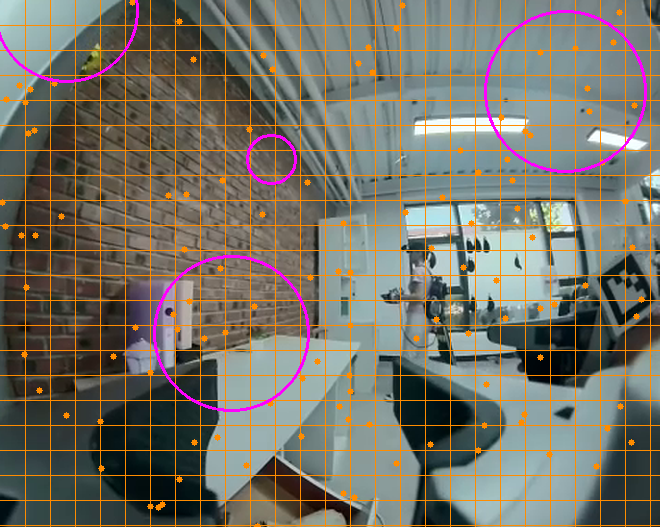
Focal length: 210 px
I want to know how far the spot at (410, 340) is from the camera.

about 185 cm

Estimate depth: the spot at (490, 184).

about 289 cm

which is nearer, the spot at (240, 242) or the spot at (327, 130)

the spot at (240, 242)

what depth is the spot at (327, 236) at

about 233 cm

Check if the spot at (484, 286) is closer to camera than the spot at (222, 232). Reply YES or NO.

NO

